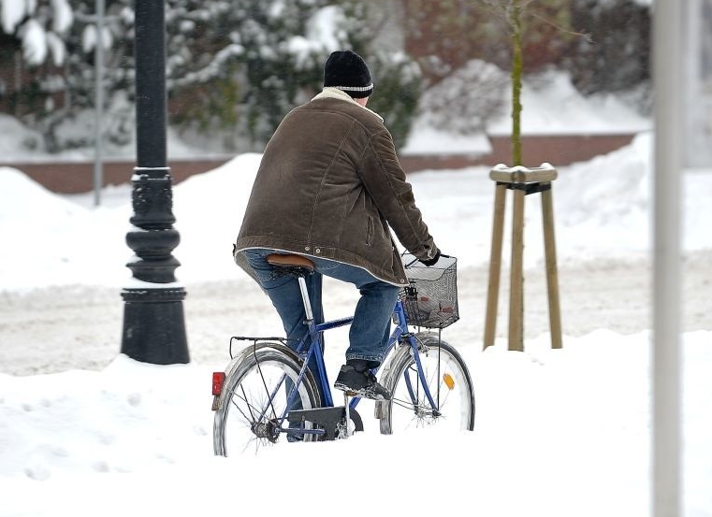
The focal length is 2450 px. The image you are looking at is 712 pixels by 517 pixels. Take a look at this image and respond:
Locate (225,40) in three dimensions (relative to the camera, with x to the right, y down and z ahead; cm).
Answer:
(-216, -360, 4053)

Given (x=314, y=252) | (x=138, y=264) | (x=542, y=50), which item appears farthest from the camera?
(x=542, y=50)

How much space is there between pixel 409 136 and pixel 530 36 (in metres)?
5.81

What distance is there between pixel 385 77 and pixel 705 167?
116 ft

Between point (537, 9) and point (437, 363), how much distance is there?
34647mm

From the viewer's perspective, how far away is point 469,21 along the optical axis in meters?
45.6

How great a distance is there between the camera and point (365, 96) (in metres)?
9.42

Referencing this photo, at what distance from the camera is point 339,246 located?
8906 millimetres

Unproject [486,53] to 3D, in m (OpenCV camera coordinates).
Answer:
(2.48, -3.88, 46.40)

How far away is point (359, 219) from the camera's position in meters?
9.04

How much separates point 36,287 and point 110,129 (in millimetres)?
18318

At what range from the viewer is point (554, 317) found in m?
14.1

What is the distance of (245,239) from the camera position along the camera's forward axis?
898 centimetres

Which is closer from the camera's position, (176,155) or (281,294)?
(281,294)

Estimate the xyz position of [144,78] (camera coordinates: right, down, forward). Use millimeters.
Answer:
(-1110, -948, 12876)

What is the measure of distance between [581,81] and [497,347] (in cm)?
3547

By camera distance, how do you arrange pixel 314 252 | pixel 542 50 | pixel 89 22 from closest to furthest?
pixel 314 252
pixel 89 22
pixel 542 50

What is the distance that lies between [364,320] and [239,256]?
21.2 inches

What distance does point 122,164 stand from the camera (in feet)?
126

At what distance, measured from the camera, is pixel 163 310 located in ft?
42.2

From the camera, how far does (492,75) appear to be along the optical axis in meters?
45.4

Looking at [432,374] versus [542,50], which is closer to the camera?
[432,374]

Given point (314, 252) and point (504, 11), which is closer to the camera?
point (314, 252)
